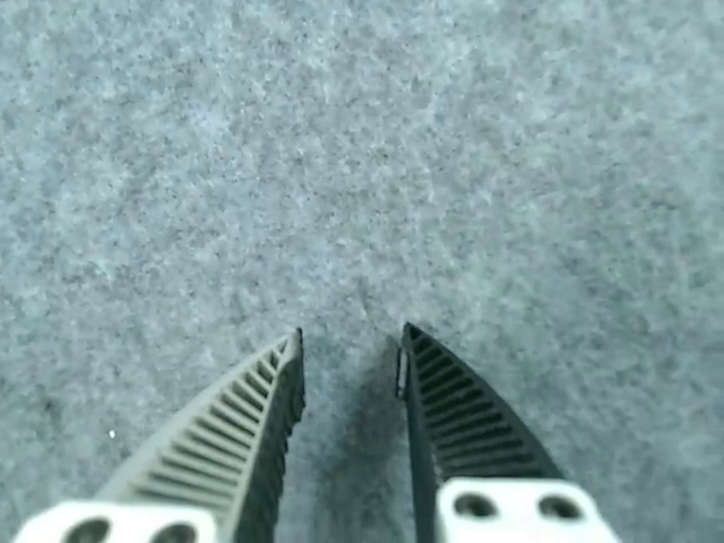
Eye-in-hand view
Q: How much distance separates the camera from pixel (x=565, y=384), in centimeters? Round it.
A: ~14 centimeters
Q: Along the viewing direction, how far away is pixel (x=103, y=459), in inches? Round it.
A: ~6 inches
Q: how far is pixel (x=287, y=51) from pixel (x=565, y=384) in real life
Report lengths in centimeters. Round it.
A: ~12 centimeters
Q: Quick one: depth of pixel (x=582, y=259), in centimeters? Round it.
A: ~14 centimeters
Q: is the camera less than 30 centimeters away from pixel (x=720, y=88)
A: yes
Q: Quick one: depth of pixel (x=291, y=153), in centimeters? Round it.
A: ~15 centimeters
